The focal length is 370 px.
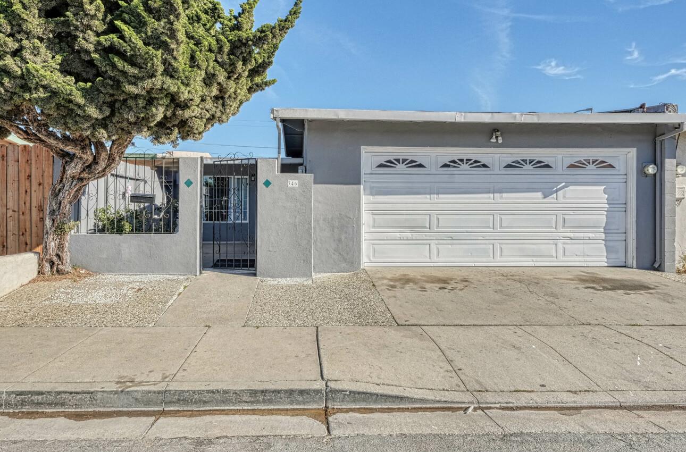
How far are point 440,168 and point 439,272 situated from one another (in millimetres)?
2289

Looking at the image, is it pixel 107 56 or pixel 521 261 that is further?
pixel 521 261

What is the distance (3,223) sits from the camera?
22.6ft

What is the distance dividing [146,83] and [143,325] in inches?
127

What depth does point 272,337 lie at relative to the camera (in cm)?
432

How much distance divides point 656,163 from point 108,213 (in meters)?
11.6

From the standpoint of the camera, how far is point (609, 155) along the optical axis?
8.28 meters

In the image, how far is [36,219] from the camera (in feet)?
22.6

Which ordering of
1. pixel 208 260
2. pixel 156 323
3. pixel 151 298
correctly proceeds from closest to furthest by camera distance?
pixel 156 323, pixel 151 298, pixel 208 260

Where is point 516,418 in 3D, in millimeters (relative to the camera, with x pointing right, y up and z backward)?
(1412, -1568, -3018)

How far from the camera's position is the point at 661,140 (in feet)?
26.3

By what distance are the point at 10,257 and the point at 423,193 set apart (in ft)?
24.5

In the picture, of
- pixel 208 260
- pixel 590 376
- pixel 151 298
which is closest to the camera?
pixel 590 376

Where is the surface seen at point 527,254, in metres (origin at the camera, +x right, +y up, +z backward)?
(4.12, -0.64, -8.27)

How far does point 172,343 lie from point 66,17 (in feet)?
15.5

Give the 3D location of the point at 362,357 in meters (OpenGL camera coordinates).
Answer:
(0.21, -1.35, -3.81)

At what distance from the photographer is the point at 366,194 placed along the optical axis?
26.5ft

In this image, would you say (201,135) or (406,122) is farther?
(406,122)

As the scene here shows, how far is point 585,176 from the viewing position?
27.2 ft

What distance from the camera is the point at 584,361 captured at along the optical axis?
3.84m

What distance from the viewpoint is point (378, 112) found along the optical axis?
743 cm

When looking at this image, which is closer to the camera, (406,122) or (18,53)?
(18,53)

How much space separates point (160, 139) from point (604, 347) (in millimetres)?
6761
